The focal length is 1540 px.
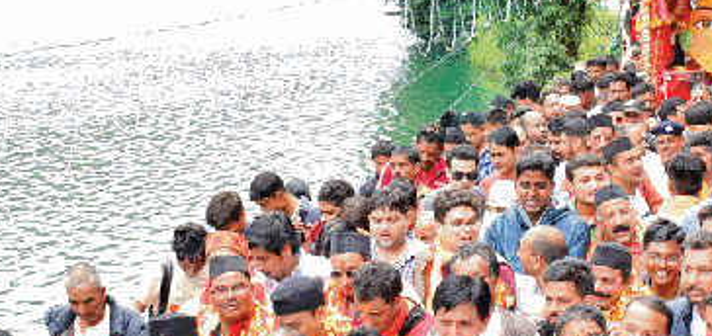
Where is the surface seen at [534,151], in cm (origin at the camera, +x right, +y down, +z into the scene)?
(86, -8, 734)

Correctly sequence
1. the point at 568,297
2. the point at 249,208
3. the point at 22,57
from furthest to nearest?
the point at 22,57 → the point at 249,208 → the point at 568,297

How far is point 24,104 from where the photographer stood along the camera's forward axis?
29.2 meters

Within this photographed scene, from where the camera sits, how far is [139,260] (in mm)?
16468

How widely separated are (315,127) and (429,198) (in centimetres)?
1741

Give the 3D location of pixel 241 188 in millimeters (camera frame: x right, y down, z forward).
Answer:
(-1517, 276, 20660)

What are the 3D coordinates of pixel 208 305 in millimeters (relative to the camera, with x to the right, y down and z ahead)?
(-571, 536, 6015)

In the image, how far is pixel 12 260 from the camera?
16.6 meters

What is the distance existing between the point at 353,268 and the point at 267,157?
16.7 m

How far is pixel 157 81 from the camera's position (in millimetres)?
32778

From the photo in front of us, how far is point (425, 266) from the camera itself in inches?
274

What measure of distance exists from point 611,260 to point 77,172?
56.8 feet

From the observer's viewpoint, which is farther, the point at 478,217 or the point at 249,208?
the point at 249,208

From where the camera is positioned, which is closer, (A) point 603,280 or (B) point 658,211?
(A) point 603,280

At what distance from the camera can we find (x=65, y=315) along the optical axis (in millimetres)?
5842

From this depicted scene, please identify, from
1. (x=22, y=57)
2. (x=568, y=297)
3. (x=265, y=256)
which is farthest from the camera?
(x=22, y=57)

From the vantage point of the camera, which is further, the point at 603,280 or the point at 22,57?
the point at 22,57

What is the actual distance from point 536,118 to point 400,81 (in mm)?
21365

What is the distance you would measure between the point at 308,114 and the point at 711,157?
1956 cm

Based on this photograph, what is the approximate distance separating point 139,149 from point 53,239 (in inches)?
253

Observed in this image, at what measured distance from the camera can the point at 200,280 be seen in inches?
268

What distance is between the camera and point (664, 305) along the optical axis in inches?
193

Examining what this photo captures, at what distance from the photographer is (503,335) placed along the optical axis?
5.37 m
